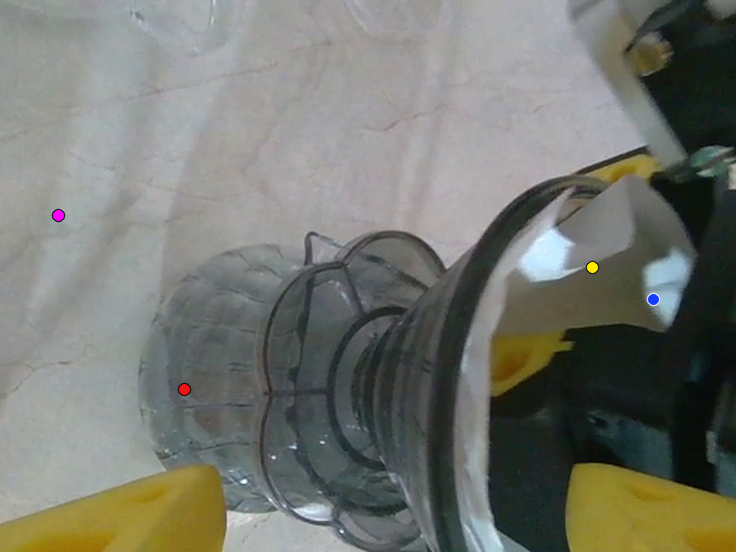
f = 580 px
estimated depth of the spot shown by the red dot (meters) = 0.20
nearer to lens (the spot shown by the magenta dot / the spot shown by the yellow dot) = spot shown by the yellow dot
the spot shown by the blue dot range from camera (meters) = 0.13
